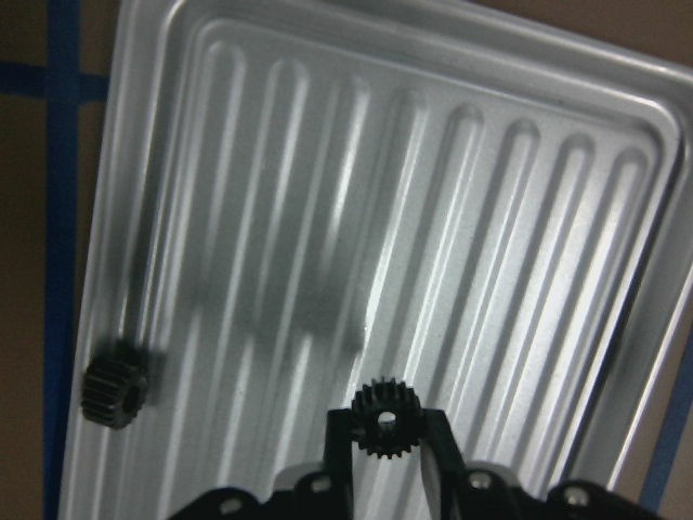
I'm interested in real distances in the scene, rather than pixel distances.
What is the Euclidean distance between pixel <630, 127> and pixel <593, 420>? 11.1 centimeters
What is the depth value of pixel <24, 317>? 17.7 centimeters
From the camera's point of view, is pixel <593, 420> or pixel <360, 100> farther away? pixel <593, 420>
